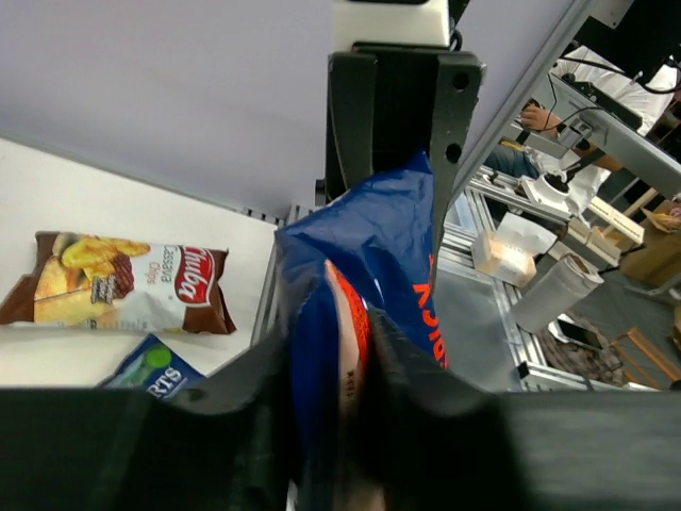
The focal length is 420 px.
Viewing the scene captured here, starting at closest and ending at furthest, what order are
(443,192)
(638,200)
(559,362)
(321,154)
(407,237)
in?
1. (407,237)
2. (443,192)
3. (321,154)
4. (559,362)
5. (638,200)

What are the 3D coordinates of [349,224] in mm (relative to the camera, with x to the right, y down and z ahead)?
(3, -12, 146)

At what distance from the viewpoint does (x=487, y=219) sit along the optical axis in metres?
1.224

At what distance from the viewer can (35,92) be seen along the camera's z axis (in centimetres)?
74.7

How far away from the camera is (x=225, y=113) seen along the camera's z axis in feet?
2.536

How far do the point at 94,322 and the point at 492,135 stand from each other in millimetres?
719

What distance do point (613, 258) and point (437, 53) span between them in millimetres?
2984

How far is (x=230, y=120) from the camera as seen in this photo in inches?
30.83

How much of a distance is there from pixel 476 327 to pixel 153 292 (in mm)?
633

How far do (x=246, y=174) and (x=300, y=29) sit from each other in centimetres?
30.6

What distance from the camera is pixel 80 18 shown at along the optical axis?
663mm

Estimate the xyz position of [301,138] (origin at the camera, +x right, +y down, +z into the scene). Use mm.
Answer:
(-79, -235, 808)

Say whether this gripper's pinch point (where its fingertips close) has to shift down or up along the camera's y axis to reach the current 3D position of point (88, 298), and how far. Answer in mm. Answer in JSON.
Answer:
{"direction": "down", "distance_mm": 30}

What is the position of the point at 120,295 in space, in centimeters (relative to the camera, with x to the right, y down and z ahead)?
(-28.8, 4.7, 53.7)

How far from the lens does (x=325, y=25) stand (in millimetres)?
664

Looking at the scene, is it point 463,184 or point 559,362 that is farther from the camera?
point 559,362

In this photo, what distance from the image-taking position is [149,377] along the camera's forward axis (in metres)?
0.517

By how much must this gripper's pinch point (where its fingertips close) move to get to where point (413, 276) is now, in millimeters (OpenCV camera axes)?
(29, -13, 9)

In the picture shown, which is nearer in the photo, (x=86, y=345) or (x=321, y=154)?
(x=86, y=345)

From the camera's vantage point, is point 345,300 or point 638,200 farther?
point 638,200

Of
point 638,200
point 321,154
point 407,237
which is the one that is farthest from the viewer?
point 638,200

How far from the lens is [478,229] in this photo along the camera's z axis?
45.65 inches

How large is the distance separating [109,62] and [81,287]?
1.409 ft

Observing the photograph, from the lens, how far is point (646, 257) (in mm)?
3245

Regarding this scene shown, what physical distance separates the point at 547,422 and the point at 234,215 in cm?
83.3

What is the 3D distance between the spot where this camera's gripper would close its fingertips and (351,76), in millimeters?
109

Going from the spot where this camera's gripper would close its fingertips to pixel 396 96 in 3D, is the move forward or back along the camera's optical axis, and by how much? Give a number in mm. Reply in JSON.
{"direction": "forward", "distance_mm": 49}
